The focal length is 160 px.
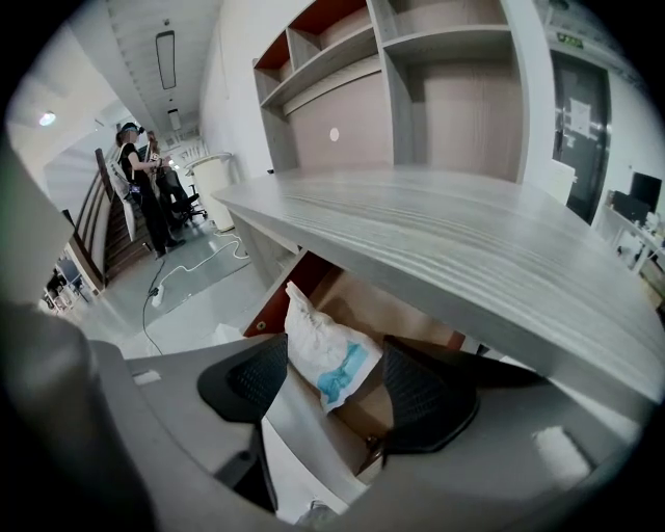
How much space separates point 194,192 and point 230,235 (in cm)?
237.4

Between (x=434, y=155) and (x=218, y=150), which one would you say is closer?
(x=434, y=155)

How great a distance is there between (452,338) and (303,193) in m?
0.198

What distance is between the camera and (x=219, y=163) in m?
1.201

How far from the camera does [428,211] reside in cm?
6.5

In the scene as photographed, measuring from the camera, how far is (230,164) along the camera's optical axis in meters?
1.751

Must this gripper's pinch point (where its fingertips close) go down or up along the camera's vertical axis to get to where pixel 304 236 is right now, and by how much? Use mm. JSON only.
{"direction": "up", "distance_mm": 64}

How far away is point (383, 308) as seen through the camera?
0.175 m

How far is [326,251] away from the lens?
0.062 meters

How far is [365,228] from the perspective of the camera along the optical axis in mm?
59

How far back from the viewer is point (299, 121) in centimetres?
56.6

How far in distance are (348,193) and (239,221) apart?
72.5 cm

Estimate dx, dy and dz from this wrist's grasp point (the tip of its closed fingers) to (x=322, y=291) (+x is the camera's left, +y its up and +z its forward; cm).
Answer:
(0.6, 0.9, 11.2)

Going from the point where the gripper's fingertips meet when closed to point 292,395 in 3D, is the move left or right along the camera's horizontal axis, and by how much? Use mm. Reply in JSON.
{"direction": "left", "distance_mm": 32}

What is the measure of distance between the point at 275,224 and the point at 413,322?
0.163 metres

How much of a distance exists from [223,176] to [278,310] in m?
1.755

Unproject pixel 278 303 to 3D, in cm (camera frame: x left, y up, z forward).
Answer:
(6.5, -5.4, 18.2)

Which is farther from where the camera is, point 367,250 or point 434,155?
point 434,155

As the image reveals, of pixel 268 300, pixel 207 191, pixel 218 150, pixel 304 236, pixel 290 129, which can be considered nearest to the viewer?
pixel 304 236

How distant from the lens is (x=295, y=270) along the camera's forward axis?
18.6 cm

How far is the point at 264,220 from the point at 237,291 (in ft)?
3.000

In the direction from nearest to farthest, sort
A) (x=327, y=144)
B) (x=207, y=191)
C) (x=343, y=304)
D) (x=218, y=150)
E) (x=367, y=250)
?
(x=367, y=250)
(x=343, y=304)
(x=327, y=144)
(x=207, y=191)
(x=218, y=150)

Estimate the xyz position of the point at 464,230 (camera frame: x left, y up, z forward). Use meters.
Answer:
(-0.050, 0.011, 0.048)

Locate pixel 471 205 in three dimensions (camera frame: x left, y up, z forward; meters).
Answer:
(-0.078, 0.031, 0.068)

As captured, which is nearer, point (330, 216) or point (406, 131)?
point (330, 216)

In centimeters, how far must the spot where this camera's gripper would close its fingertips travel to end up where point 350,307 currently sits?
9.0

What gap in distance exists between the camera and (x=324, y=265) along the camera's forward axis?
0.223m
